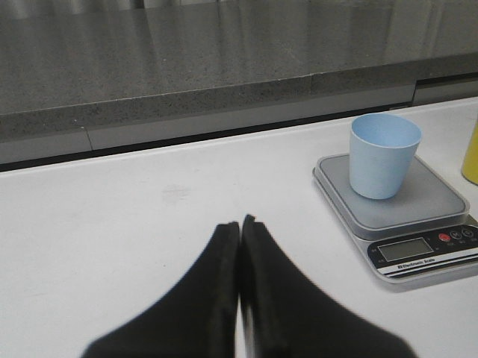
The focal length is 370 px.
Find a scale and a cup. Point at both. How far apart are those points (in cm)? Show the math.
Scale: pixel (417, 234), depth ≈ 41.6 cm
Cup: pixel (384, 139), depth ≈ 45.2 cm
Gap across the image ≈ 11.2 cm
Depth gap = 45.2 - 41.6 = 3.6 cm
Straight-line distance = sqrt(gap across the image^2 + depth gap^2) = sqrt(11.2^2 + 3.6^2) = 11.8 cm
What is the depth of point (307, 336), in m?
0.060
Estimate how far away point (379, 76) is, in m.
0.645
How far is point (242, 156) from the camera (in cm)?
59.5
